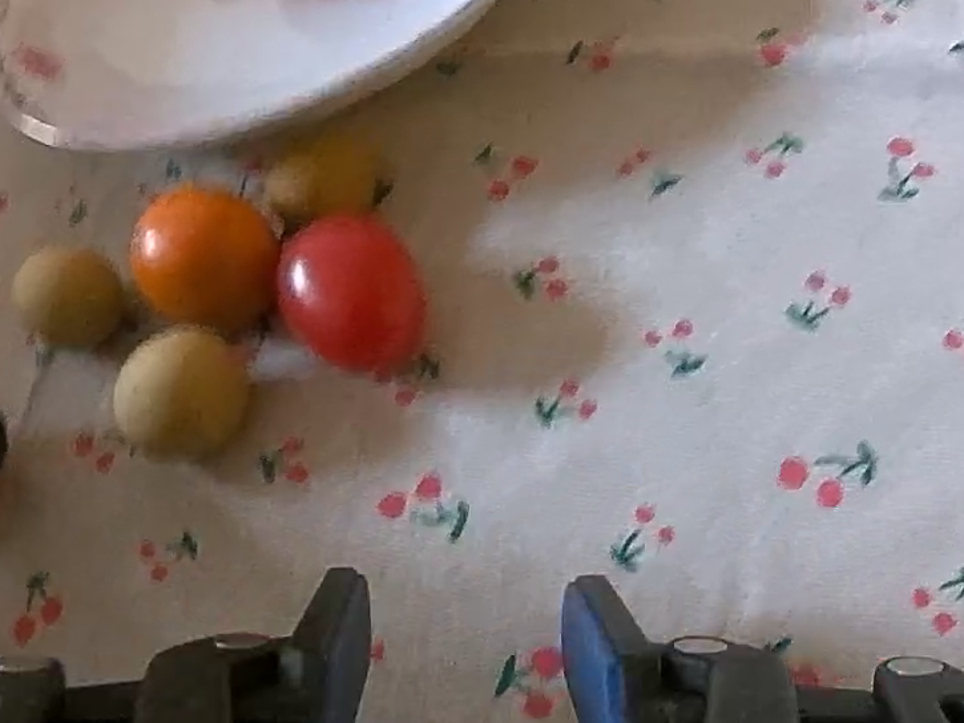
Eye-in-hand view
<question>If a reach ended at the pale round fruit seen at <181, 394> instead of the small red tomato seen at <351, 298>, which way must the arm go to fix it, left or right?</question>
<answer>right</answer>
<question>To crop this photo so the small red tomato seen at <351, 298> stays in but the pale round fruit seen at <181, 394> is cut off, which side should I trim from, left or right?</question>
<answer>left</answer>
